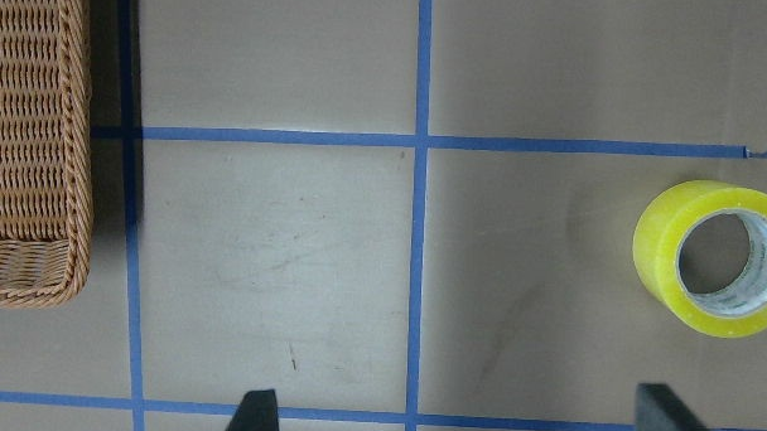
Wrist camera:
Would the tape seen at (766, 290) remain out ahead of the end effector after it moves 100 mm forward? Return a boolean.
True
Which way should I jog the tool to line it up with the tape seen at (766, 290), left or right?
Right.
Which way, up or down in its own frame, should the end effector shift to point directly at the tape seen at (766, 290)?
Down.
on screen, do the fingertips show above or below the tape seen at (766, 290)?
Below.
